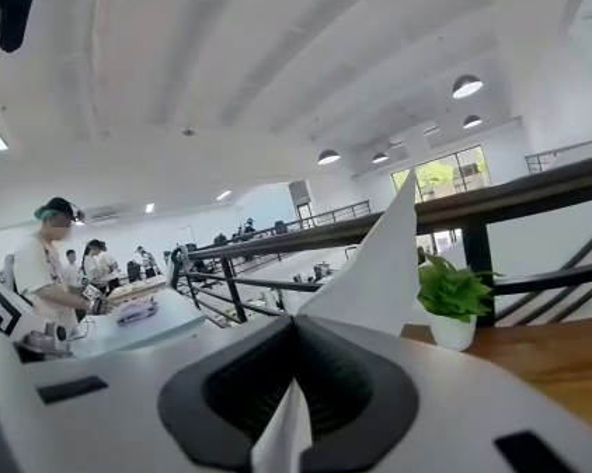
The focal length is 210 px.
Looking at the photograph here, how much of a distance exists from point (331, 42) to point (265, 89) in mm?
1404

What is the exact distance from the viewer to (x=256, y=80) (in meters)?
3.028

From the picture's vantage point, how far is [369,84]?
3.581 m

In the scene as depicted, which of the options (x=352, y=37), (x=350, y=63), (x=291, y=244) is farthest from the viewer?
(x=350, y=63)

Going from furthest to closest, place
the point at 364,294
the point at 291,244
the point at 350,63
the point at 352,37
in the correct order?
1. the point at 350,63
2. the point at 352,37
3. the point at 291,244
4. the point at 364,294

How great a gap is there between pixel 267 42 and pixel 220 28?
2.385 feet

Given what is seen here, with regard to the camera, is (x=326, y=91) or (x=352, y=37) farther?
(x=326, y=91)

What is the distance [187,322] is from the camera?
887 mm

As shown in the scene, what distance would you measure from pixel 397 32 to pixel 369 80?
3.943ft

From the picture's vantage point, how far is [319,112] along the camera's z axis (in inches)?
172.10

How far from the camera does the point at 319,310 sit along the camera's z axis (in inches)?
4.79

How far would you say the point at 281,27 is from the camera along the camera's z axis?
2098mm

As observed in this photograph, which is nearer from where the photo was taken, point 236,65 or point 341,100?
point 236,65

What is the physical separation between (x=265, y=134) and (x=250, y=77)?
5.786 ft

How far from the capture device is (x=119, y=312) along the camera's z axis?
116.2 cm

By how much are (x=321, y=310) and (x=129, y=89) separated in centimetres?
389.5

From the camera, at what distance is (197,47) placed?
2.000 m

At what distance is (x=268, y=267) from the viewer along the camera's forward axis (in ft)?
16.139

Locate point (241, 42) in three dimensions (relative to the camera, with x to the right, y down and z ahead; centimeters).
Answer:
(-75.2, -265.9, 219.6)

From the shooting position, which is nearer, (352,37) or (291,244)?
(291,244)

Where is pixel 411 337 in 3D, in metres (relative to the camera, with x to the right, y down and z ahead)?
(0.264, 0.237, 0.437)

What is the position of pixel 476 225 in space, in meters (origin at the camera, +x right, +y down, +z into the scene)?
(0.380, -0.016, 0.371)

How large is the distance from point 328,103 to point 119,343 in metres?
4.970
